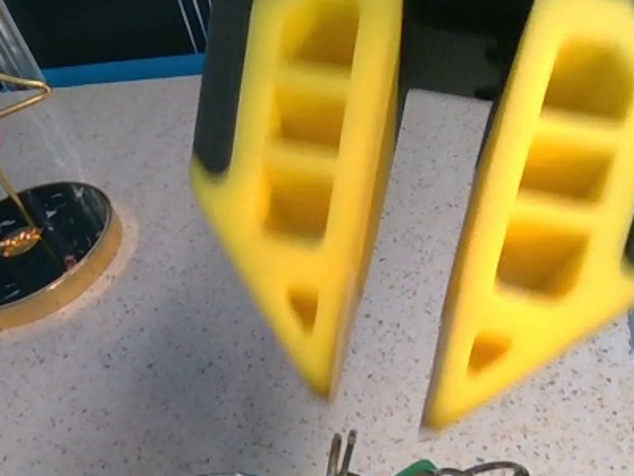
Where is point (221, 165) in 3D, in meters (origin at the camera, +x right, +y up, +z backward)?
(-0.014, 0.010, -0.089)

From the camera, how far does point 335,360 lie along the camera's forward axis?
0.288ft

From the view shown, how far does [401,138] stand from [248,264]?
456mm

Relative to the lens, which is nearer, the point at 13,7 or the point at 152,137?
the point at 152,137

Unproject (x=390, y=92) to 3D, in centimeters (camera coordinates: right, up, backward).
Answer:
(1.1, 2.1, -9.0)

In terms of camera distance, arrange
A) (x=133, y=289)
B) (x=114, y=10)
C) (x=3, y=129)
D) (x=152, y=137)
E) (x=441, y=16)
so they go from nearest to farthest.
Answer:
(x=441, y=16) < (x=133, y=289) < (x=152, y=137) < (x=3, y=129) < (x=114, y=10)

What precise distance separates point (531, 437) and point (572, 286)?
25.6cm

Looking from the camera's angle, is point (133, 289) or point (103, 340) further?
point (133, 289)

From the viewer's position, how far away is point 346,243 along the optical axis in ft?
0.283

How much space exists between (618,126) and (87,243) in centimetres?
44.8

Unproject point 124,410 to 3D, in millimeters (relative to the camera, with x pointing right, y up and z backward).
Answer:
(-119, -106, -372)

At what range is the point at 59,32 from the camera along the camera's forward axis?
790 millimetres

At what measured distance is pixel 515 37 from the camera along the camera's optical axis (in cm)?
12.2

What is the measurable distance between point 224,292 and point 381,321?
0.116 m

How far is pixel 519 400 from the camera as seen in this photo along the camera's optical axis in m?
0.324

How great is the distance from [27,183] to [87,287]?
0.195 meters

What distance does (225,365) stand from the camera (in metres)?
0.383

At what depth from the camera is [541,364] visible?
3.29 inches

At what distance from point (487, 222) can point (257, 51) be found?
39mm

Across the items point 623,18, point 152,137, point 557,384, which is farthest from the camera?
point 152,137

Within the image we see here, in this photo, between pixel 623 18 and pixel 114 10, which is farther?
pixel 114 10

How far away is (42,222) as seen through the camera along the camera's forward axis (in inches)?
19.92

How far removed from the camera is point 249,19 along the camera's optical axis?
8.8cm
